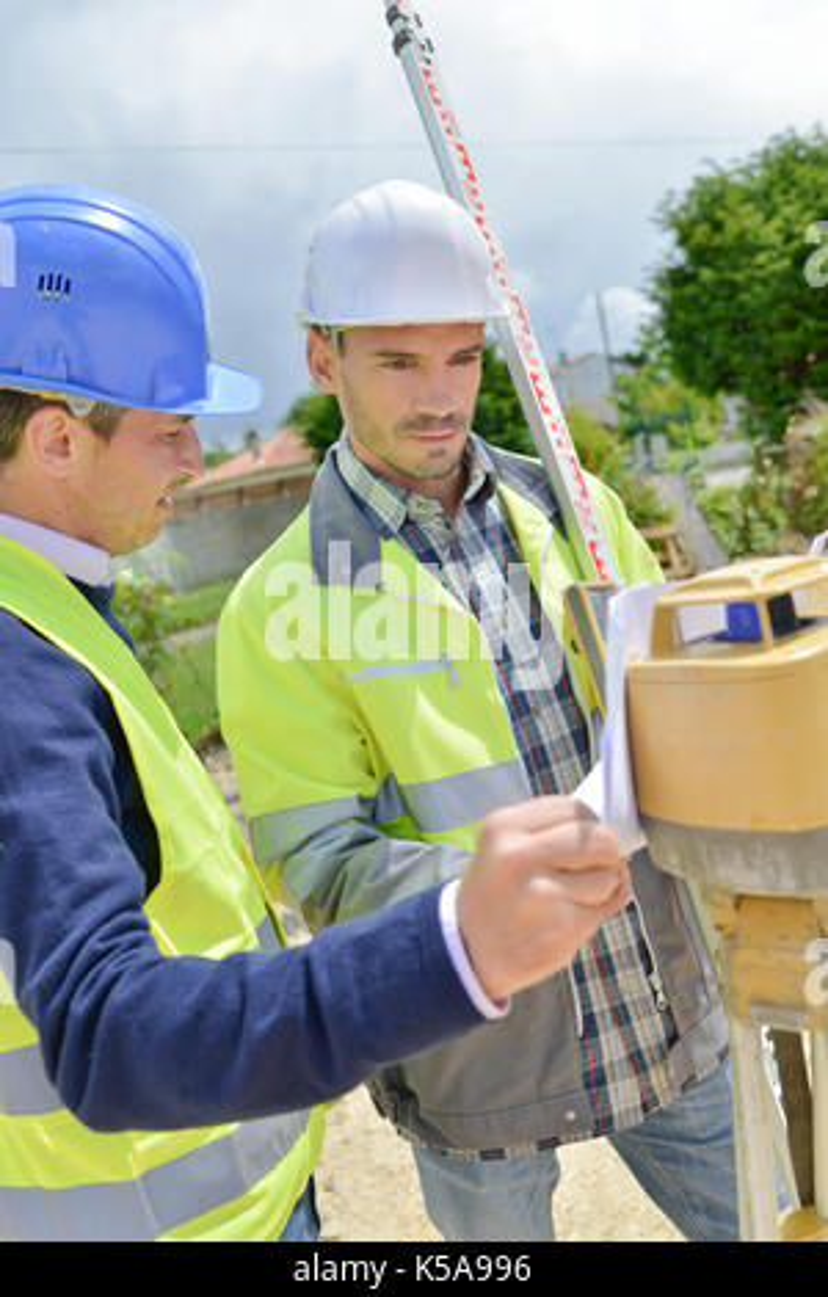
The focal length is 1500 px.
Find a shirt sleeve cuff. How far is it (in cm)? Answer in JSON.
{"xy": [462, 956], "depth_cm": 95.7}
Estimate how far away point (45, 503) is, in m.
1.192
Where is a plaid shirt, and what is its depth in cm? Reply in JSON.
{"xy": [547, 765], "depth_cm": 148.6}
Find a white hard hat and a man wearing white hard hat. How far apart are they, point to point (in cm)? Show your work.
White hard hat: at (398, 263), depth ≈ 142.6 cm
Man wearing white hard hat: at (459, 735), depth ≈ 143.1 cm
Offset in the image plane ≈ 45.3 cm
Depth offset = 143.1 - 142.6 = 0.5 cm
Straight-line distance = √(offset in the image plane² + depth offset²) = √(45.3² + 0.5²) = 45.3 cm
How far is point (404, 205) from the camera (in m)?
1.435
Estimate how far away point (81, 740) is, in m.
1.051
